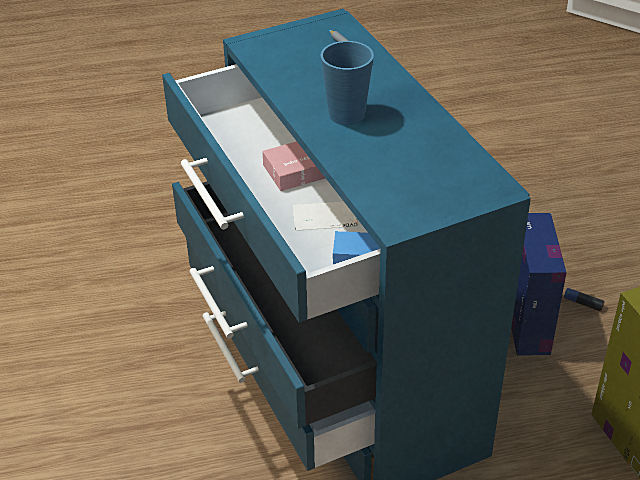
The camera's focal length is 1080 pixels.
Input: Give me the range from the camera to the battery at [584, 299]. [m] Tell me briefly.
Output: Somewhere near 1.95 m.
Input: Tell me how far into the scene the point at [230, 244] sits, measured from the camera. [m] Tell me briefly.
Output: I'd say 1.76 m.
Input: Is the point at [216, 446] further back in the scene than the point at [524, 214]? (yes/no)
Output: yes
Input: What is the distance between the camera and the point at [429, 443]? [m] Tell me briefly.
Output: About 1.61 m from the camera.
